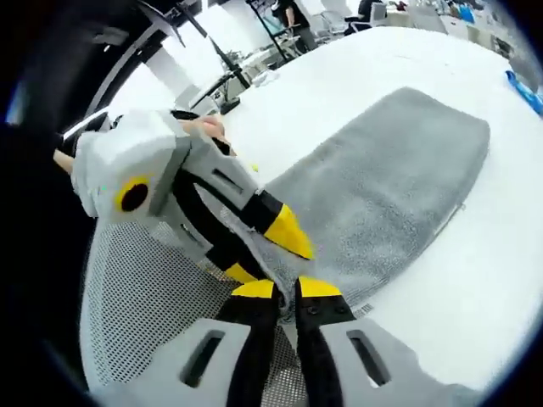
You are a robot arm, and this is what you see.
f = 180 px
Which one is more in the foreground, the spot at pixel x=198, y=75 or the grey towel at x=399, y=178?
=> grey towel at x=399, y=178
What is the distance between the camera and the spot at pixel x=293, y=231? In inches, please. Number only.
=> 5.5
Depth estimate for the spot at pixel x=160, y=191, please. In inches, please. Number only.
=> 4.3
Going by depth from the camera, is the spot at pixel x=230, y=205 the nearer one relative to the spot at pixel x=300, y=209?
=> yes
Give me the range from the camera to the spot at pixel x=156, y=82. In inches, please. Number only.
=> 112.5
depth from camera for the spot at pixel x=406, y=274
In inches, please. Number only.
=> 4.6
